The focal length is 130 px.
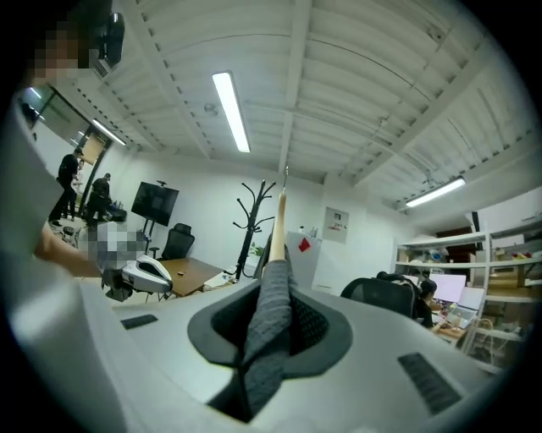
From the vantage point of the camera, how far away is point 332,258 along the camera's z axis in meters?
2.005

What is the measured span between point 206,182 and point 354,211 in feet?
9.919

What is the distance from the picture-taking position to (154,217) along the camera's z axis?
6.369 feet

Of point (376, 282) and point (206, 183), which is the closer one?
point (376, 282)

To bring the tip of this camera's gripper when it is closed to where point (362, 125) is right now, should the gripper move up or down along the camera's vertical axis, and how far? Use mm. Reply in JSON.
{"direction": "up", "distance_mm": 1181}

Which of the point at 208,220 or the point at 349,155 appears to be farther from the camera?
the point at 208,220

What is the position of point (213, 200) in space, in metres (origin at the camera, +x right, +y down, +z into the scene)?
(-1.159, -0.299, 2.375)

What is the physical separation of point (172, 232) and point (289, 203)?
2256 millimetres

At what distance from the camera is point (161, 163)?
2.554 m

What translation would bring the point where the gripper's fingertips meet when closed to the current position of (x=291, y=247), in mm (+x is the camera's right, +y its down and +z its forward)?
(265, 372, 1579)

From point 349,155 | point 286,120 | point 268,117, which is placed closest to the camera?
point 286,120

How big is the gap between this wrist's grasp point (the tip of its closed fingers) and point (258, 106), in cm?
176.3

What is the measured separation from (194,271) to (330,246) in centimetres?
204.8

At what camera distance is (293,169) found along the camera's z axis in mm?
2557

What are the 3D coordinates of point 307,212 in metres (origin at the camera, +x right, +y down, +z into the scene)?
(0.659, -0.062, 2.340)

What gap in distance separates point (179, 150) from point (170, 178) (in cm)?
82.0

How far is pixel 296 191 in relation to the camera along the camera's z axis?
2.438 meters

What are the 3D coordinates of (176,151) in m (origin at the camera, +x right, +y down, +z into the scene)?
(-2.480, -1.663, 2.632)

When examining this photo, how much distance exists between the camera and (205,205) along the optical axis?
7.715ft

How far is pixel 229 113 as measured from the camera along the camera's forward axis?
115.6 cm

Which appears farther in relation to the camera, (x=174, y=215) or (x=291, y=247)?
(x=174, y=215)

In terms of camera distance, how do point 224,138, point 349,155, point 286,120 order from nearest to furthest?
point 286,120
point 349,155
point 224,138

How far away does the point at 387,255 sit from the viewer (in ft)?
6.906

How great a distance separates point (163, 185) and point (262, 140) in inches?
88.27

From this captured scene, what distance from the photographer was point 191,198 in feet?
7.816

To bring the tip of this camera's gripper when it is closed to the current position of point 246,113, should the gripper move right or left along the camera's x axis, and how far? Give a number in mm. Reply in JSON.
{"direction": "left", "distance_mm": 363}

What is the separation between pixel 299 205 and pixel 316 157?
3.023ft
